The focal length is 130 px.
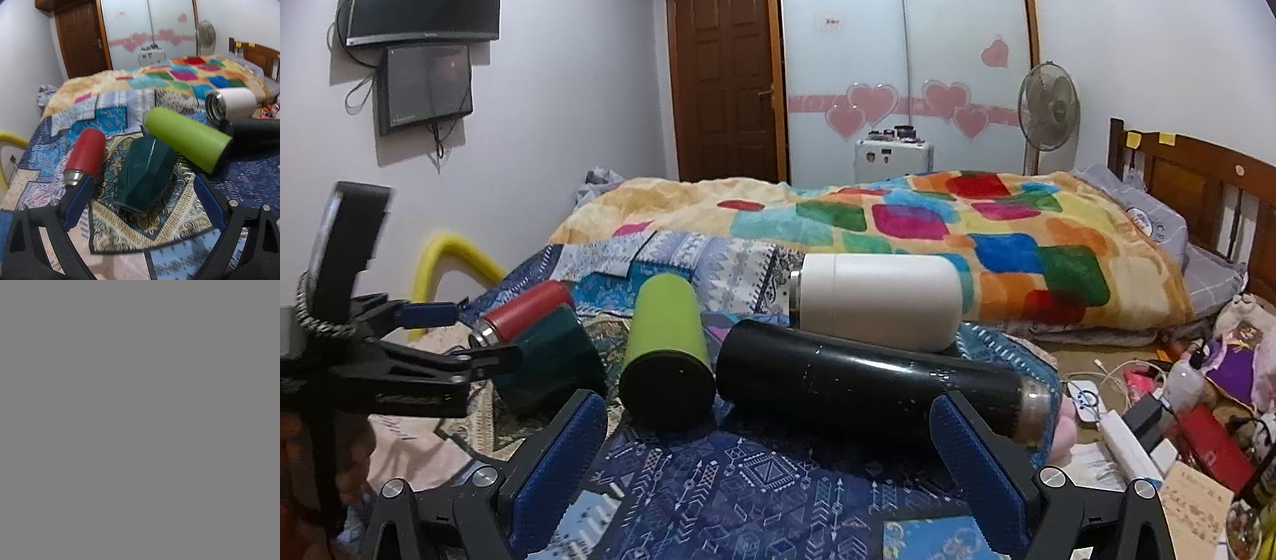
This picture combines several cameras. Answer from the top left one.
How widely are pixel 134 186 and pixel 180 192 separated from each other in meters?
0.079

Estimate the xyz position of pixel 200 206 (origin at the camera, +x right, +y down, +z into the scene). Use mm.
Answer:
(82, 90, 150)

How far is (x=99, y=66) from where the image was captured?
7.331 feet

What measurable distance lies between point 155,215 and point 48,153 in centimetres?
49.1

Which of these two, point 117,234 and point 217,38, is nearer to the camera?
point 117,234

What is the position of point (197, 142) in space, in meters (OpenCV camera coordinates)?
(0.081, 0.003, 0.176)

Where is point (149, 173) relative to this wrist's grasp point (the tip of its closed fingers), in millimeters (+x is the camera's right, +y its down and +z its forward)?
(7, 3, 12)

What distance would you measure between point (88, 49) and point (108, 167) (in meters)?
2.644

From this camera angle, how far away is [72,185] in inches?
6.28

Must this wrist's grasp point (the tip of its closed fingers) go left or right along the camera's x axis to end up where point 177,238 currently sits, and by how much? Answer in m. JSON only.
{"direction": "right", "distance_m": 0.039}

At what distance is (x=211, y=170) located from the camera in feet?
0.523

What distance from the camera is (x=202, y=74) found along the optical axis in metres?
0.701

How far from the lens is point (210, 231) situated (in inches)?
4.69

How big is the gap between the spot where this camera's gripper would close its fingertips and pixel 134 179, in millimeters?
18

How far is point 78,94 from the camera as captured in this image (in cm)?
59.4

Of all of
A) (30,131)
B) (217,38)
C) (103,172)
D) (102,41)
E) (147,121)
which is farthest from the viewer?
(102,41)

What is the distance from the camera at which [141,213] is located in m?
0.157

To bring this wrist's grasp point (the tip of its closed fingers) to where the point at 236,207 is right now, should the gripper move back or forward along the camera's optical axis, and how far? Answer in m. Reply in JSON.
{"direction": "back", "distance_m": 0.072}

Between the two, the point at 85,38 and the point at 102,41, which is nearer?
the point at 102,41

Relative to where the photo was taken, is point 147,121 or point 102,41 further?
point 102,41

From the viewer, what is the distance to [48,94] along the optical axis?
1.318 m

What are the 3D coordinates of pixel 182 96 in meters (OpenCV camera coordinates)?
(0.180, -0.186, 0.519)

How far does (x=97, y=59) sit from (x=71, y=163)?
2623mm

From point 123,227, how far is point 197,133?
167 mm

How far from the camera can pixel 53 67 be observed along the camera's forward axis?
171.7cm

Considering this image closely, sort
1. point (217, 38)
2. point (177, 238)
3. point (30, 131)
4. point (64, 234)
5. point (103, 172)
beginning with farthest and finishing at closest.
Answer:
point (217, 38), point (30, 131), point (103, 172), point (177, 238), point (64, 234)

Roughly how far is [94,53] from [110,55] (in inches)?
26.63
